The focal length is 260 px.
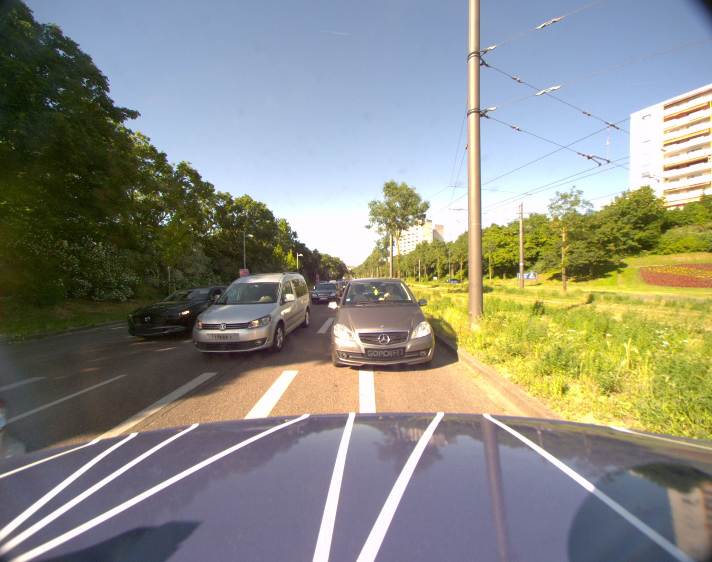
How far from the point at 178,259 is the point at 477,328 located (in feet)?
76.6

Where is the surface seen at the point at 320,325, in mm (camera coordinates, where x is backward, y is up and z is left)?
(-9682, -1672, 1333)

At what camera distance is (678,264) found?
3173 centimetres

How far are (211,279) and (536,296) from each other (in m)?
27.1

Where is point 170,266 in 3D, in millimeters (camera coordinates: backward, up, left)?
(-18430, 1035, 13291)

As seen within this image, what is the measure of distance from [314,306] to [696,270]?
42.1 meters

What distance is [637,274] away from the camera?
32613mm

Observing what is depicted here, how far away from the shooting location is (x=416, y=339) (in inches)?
166

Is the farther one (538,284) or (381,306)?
(538,284)

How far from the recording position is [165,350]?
6.74 metres

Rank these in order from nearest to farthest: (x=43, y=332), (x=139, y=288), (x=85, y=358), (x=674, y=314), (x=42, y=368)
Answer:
1. (x=42, y=368)
2. (x=85, y=358)
3. (x=43, y=332)
4. (x=674, y=314)
5. (x=139, y=288)

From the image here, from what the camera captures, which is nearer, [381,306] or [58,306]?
[381,306]

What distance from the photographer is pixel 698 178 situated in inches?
2215

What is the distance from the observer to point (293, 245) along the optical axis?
58.7 m

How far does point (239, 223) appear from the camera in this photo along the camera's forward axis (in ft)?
92.2

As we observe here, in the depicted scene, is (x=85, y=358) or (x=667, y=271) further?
(x=667, y=271)

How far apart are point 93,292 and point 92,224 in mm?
3668

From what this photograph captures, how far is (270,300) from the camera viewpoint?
7.13m

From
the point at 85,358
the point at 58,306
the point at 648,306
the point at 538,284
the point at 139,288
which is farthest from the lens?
the point at 538,284

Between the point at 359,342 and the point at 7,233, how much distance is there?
1849 centimetres

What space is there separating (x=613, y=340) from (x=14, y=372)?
12203 mm

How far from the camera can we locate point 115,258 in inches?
630

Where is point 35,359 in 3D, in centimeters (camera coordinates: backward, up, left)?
(-624, -192, 782)
